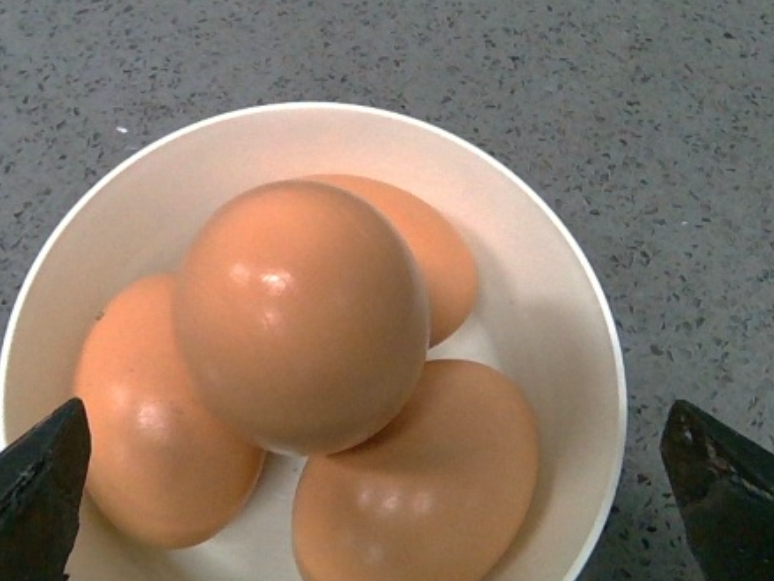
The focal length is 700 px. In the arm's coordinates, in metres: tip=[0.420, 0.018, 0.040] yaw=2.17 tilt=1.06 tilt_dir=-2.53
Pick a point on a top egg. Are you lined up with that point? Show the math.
Top egg: pixel (303, 312)
Where the gripper would land if it went straight down: (358, 446)
Gap right in the picture ≈ -0.008 m
Gap up in the picture ≈ 0.013 m
Picture right, in the arm's axes = (cos(yaw), sin(yaw)) = (cos(2.17), sin(2.17)) = (-0.564, 0.826)
Picture up, in the arm's axes = (-sin(yaw), cos(yaw)) = (-0.826, -0.564)
Move = gap right * picture right + gap up * picture up = -0.008 * (-0.564, 0.826) + 0.013 * (-0.826, -0.564) = (-0.006, -0.014) m
Target = tip + move = (0.420, 0.018) + (-0.006, -0.014) = (0.414, 0.004) m
Length of the move = sqrt((-0.006)^2 + (-0.014)^2) = 0.015 m
Lined up (within 0.02 m)? 0.015 < 0.02, so yes
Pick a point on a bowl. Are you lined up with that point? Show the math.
Bowl: pixel (570, 308)
Where the gripper would land if it went straight down: (358, 446)
Gap right in the picture ≈ 0.044 m
Gap up in the picture ≈ 0.031 m
Picture right, in the arm's axes = (cos(yaw), sin(yaw)) = (cos(2.17), sin(2.17)) = (-0.564, 0.826)
Picture up, in the arm's axes = (-sin(yaw), cos(yaw)) = (-0.826, -0.564)
Move = gap right * picture right + gap up * picture up = 0.044 * (-0.564, 0.826) + 0.031 * (-0.826, -0.564) = (-0.050, 0.019) m
Target = tip + move = (0.420, 0.018) + (-0.050, 0.019) = (0.370, 0.037) m
Length of the move = sqrt((-0.050)^2 + 0.019^2) = 0.053 m
Lined up (within 0.02 m)? 0.053 >= 0.02, so no
